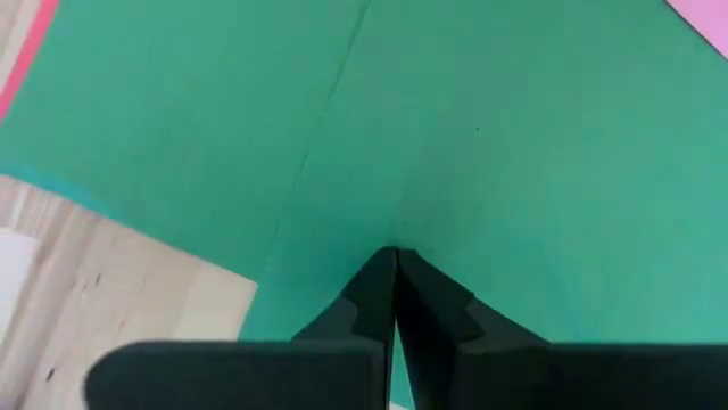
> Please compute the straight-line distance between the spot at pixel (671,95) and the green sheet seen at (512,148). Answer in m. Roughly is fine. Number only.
0.05
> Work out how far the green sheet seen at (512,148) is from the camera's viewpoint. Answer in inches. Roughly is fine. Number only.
4
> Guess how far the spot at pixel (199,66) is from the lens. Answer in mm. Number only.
97
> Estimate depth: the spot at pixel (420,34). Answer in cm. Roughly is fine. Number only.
10
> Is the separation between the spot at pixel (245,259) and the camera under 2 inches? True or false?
False.
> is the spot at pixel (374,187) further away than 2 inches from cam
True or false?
True.
